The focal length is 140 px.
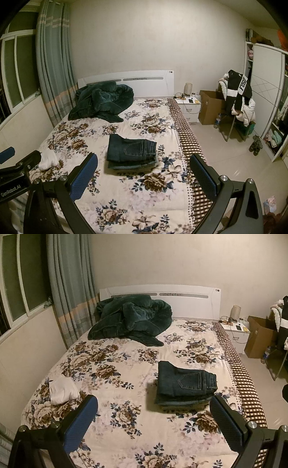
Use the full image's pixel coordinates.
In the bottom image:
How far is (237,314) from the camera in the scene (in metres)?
1.62

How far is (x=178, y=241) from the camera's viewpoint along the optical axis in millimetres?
1307

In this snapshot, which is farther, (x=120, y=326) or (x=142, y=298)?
(x=142, y=298)

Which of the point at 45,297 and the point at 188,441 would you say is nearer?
the point at 188,441

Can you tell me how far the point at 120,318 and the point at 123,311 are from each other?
0.09 metres

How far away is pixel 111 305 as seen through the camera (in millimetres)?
1588

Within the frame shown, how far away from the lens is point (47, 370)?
1205mm

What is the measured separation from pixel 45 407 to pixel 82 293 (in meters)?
1.45

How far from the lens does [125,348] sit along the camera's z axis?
1.22 metres

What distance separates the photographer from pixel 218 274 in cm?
143.9

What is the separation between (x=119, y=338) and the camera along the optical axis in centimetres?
137.2

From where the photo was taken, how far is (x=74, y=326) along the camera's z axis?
1510 mm

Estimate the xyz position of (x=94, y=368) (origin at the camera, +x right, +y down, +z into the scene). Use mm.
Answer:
(-401, 136, 1027)

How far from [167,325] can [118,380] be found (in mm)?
924

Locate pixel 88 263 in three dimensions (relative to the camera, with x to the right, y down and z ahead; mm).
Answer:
(-809, -1230, 1515)

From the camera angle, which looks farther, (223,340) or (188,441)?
(223,340)

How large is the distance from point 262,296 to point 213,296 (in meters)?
0.92
